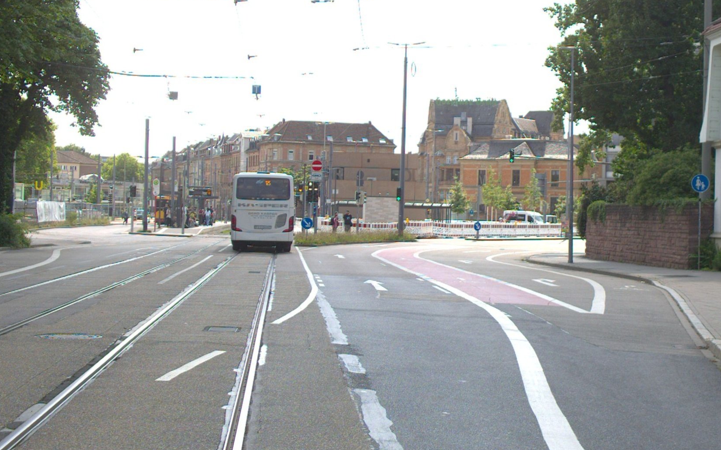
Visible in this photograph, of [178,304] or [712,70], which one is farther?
[712,70]

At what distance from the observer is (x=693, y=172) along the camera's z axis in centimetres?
5506

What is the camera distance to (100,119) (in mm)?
61057

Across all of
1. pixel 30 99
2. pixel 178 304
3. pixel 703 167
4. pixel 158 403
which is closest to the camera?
pixel 158 403

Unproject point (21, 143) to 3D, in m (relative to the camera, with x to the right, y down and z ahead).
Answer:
(-13.78, -3.32, 60.78)

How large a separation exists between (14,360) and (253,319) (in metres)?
6.52

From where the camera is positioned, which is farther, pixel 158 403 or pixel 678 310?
pixel 678 310

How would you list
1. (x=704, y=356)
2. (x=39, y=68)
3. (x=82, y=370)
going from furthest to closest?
(x=39, y=68) > (x=704, y=356) > (x=82, y=370)

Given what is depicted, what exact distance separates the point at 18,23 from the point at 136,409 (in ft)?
119

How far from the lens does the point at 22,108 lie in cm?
5867

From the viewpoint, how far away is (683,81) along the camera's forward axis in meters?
63.0

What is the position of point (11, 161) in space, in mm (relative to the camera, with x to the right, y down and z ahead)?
(-14144, -2537, 60605)

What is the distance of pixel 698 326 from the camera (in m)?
25.8

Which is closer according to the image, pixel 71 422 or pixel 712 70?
pixel 71 422

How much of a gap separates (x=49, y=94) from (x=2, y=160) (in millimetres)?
3834

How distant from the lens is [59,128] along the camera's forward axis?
59414 mm

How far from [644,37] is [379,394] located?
4979 cm

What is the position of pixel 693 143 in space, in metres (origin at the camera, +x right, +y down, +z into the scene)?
(13.08, -3.19, 58.62)

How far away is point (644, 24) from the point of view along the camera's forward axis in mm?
61736

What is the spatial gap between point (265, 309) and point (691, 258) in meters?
31.5

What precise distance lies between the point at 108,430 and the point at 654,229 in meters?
48.3

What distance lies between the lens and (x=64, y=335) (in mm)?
17422

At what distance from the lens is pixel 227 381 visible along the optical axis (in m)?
13.4
